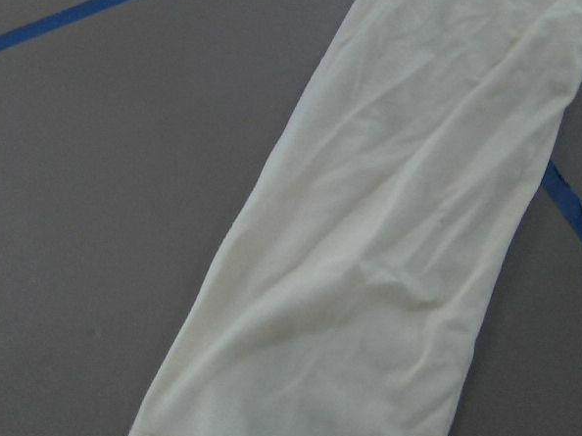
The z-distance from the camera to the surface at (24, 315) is 0.184 m.
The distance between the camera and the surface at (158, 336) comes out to 0.179 m.
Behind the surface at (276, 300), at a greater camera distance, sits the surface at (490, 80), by 0.034 m.
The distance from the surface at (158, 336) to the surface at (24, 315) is 0.057 m.
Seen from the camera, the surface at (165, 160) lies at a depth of 0.205 m.
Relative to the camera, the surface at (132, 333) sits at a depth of 0.180 m.
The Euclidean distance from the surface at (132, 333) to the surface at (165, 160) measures 0.076 m.
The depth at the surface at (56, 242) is 0.194 m.
